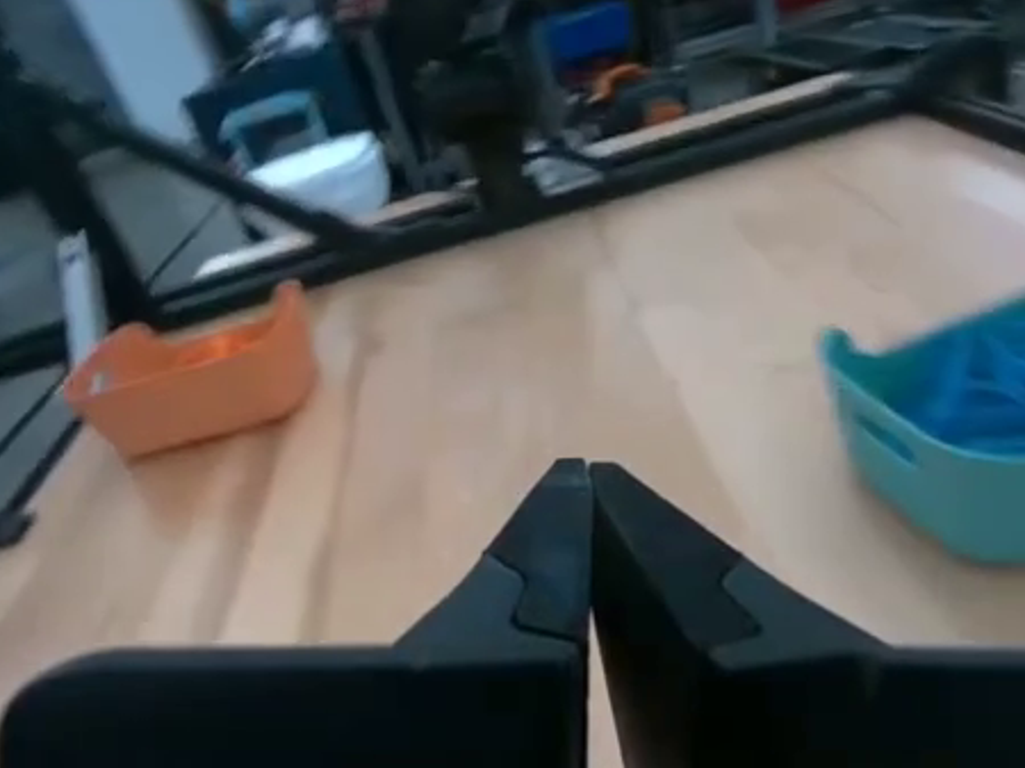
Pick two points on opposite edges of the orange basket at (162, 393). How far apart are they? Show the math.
Actual size ≈ 14.9 cm
Edges: (72, 407), (310, 344)
Size in the image = √((310 − 72)² + (407 − 344)²) = 246 px
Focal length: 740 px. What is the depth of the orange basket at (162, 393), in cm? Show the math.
Distance = focal length × actual size ÷ size in the image = 740 × 14.9 ÷ 246 = 44.8 cm
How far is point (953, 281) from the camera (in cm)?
41.1
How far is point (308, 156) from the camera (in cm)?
240.1
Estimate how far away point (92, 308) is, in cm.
61.3
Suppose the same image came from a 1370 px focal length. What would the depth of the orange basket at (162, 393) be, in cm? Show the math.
Distance = focal length × actual size ÷ size in the image = 1370 × 14.9 ÷ 246 = 83.0 cm
